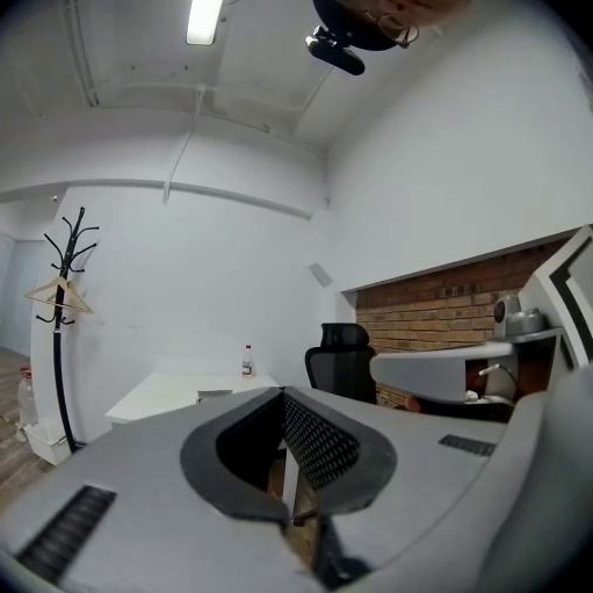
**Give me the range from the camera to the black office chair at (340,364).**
100.0 centimeters.

